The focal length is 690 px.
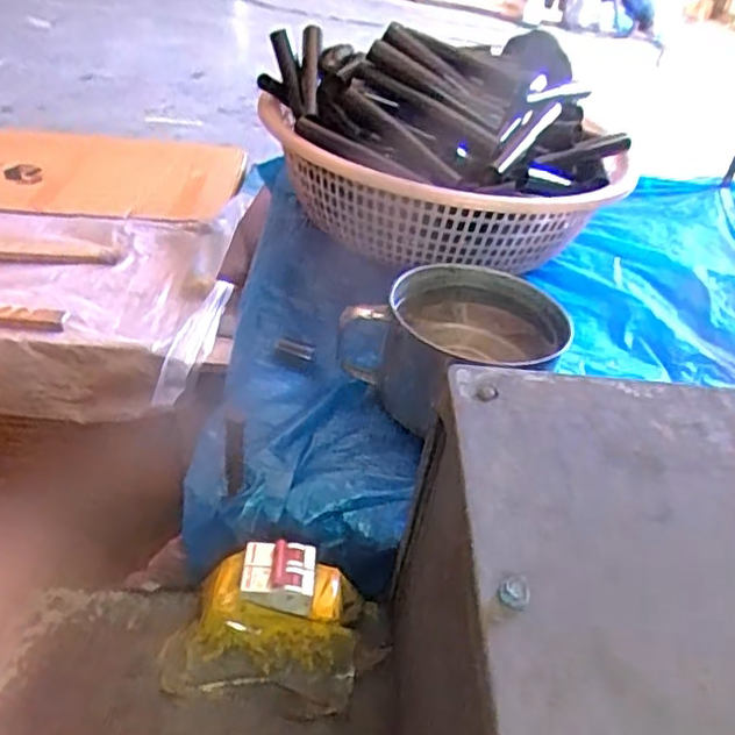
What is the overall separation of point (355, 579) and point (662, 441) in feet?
0.799

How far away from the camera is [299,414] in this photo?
0.540m

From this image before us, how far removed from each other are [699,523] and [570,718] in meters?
0.107

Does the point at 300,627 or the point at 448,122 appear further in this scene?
the point at 448,122

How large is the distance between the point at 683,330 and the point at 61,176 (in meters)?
1.508

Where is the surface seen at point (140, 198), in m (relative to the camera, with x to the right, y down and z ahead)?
(-0.547, -0.407, 1.660)

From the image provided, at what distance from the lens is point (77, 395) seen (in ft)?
3.913

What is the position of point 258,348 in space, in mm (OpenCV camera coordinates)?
(-96, -17, 607)

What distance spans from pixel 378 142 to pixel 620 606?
500 mm

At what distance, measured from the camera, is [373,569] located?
475 millimetres

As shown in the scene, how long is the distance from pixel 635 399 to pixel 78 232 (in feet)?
4.463

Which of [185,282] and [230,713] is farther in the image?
[185,282]

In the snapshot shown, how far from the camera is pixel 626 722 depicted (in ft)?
0.733

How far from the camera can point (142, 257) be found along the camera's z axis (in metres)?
1.408

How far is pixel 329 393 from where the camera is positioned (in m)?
0.557

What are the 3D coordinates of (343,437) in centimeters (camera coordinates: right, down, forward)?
(-1.8, 5.3, 51.9)

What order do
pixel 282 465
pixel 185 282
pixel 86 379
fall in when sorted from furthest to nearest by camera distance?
pixel 185 282
pixel 86 379
pixel 282 465

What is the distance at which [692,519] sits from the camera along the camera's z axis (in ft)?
0.943

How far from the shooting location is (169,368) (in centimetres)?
117.4

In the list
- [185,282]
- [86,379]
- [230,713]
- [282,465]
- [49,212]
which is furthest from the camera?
[49,212]

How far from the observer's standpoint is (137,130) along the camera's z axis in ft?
8.671

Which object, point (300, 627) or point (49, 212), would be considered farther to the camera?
point (49, 212)

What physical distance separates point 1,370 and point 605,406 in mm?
1114
